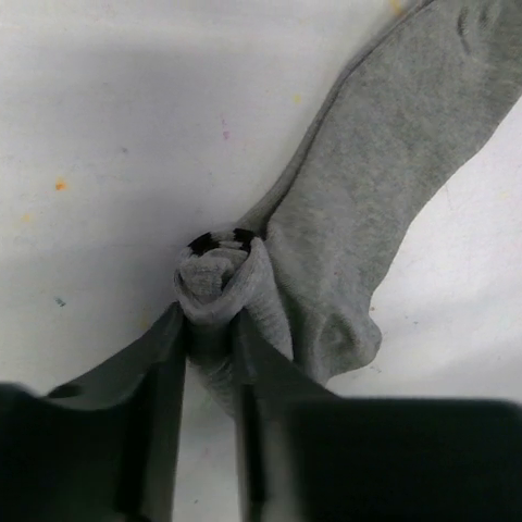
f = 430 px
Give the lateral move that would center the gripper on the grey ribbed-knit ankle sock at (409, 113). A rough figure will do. It's 80 mm to the right.
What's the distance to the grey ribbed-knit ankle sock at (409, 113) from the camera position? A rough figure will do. Approximately 175 mm.
